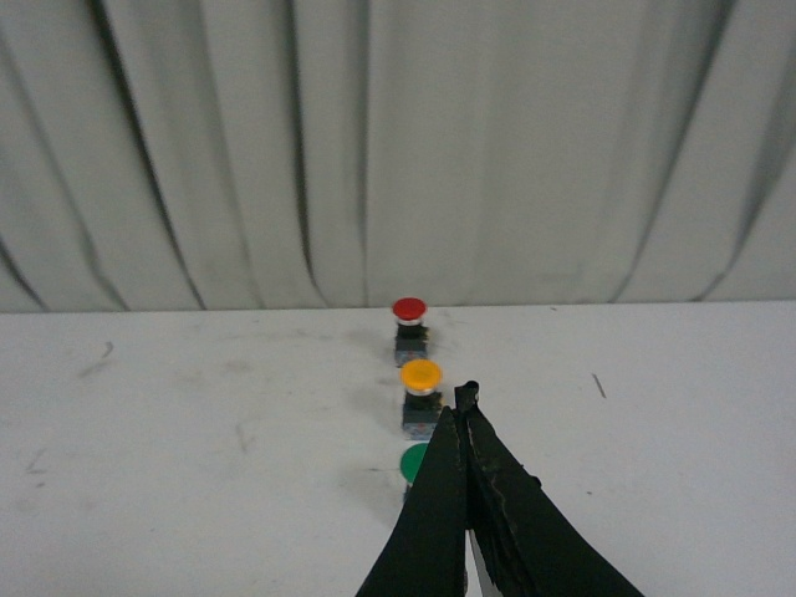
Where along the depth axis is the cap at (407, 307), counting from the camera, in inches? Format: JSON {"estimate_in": 21.3}
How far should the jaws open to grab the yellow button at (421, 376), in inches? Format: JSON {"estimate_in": 1.4}
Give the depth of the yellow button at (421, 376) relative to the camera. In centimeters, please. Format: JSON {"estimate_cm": 44.5}
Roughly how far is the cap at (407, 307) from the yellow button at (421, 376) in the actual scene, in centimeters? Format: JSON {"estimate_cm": 11.5}
